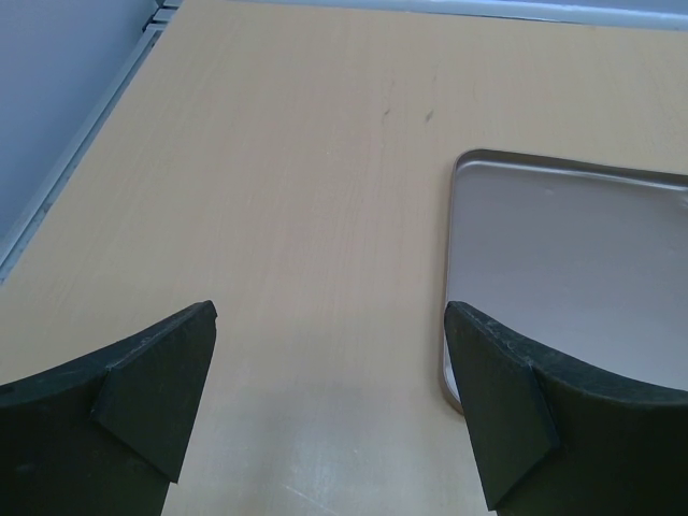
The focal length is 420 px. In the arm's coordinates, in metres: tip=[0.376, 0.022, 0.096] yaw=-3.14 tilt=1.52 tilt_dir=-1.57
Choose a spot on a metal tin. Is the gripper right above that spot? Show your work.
Metal tin: pixel (570, 249)
Spot straight below the gripper: (337, 392)
Error right in the picture ≈ 0.146 m
Error up in the picture ≈ 0.088 m
Picture right, in the arm's axes = (cos(yaw), sin(yaw)) = (cos(-3.14), sin(-3.14)) = (-1.000, -0.002)
Picture up, in the arm's axes = (-sin(yaw), cos(yaw)) = (0.002, -1.000)
Move = error right × picture right + error up × picture up = 0.146 × (-1.000, -0.002) + 0.088 × (0.002, -1.000) = (-0.146, -0.088) m
Goal = tip + move = (0.376, 0.022) + (-0.146, -0.088) = (0.230, -0.066) m
Distance to move = √((-0.146)² + (-0.088)²) = 0.170 m
Lined up (within 0.02 m)? 0.170 ≥ 0.02, so no
